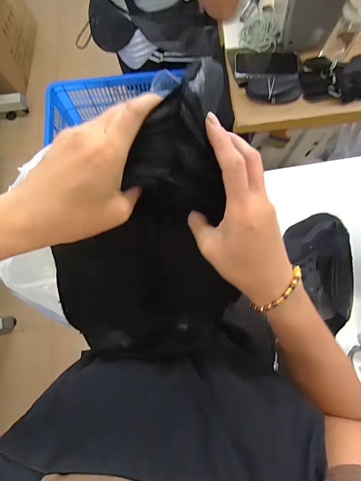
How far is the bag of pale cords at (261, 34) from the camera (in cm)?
70.5
